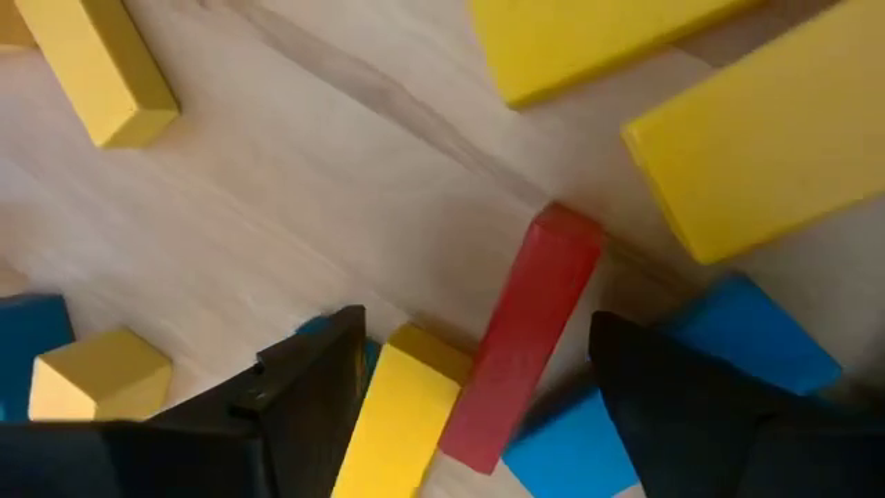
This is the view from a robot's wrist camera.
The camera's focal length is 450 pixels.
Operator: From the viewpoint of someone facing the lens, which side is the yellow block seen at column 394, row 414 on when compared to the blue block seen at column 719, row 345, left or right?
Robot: right
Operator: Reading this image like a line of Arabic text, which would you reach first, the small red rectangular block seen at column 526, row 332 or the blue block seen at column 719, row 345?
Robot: the blue block
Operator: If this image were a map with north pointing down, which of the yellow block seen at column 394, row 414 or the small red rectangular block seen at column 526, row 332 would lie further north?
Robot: the yellow block
